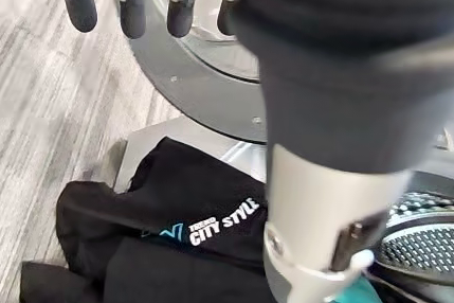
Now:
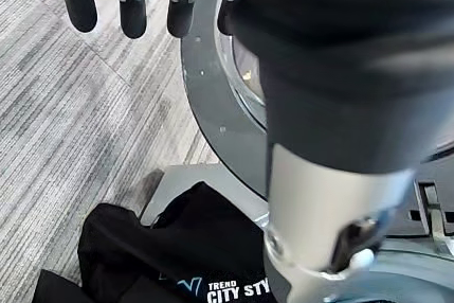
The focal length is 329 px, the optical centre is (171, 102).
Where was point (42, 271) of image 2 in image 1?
[24, 264]
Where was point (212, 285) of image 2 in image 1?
[192, 227]
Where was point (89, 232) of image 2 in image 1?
[64, 214]
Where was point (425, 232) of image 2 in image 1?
hidden
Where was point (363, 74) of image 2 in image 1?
on the gripper
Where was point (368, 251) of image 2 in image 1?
on the gripper
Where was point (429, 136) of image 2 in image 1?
on the gripper
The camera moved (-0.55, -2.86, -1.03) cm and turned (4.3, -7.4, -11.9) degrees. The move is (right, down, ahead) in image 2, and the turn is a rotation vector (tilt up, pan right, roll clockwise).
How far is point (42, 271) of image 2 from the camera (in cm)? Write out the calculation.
In image 1: (24, 264)
Lens distortion: small
Without the rotation = (24, 264) rotated by (-4.3, 7.4, 11.9) degrees = (36, 256)
Shift in y = 256 − 271 = -15 px
Pixels from centre = 256 − 102 = 154 px
Depth = (focal length × move down − pixels from centre × move ahead) / shift = (329 × (-2.86) − 154 × (-1.03)) / (-15) = (-940.94 − (-158.62)) / (-15) = -782.32 / (-15) = 52.2 cm
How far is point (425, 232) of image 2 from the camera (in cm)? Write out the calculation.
In image 1: hidden, so can't triangulate
Depth by eye ≈ 30.3 cm
